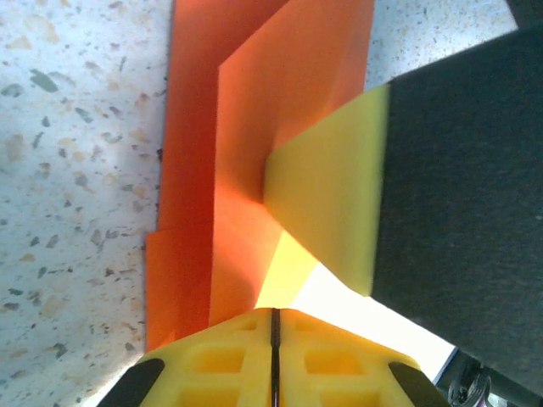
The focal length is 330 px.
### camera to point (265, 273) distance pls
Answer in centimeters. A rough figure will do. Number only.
12

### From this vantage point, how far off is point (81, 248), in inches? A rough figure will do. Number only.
3

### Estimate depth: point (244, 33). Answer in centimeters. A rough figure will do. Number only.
10

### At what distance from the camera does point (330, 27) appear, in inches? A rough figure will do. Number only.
5

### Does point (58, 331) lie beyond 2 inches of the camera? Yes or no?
Yes

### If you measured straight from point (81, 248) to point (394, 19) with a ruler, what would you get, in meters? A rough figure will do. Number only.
0.17

